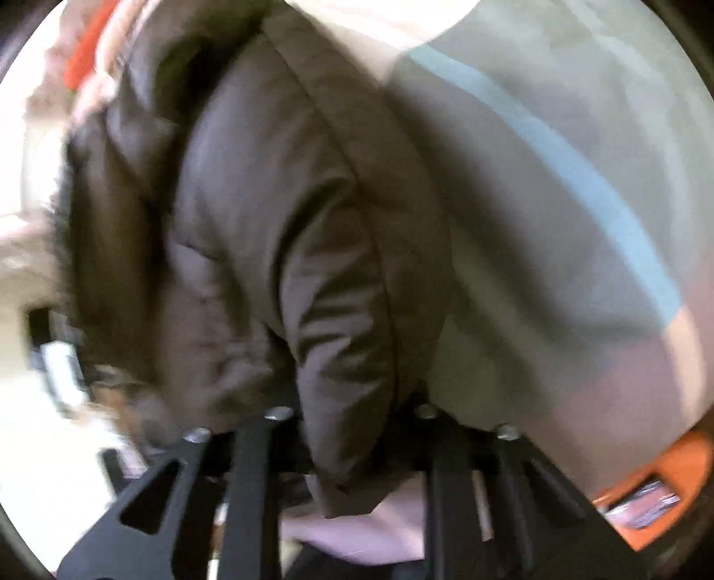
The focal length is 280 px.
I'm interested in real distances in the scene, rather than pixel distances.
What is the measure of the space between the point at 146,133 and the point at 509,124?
17.8 centimetres

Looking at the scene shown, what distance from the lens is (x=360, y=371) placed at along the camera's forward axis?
0.224 ft

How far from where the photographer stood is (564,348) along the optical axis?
87 millimetres

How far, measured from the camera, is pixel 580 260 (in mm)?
76

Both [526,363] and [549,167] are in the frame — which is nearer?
[549,167]

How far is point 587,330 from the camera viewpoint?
0.262ft

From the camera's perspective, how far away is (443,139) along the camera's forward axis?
0.307ft

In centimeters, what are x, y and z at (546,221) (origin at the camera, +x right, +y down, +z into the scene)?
(7.2, -2.6, 8.1)

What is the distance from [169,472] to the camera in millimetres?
51

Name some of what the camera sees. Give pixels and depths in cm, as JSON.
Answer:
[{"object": "jacket", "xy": [268, 232], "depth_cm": 7.1}]

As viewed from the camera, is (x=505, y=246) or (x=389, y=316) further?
(x=505, y=246)

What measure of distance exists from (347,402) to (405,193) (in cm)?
5.8

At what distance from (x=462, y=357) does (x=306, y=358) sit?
75 mm

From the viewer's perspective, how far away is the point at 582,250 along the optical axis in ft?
0.24

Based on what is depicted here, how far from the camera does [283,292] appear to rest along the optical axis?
7.4 centimetres

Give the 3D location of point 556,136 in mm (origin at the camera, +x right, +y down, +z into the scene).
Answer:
(73, -56, 66)
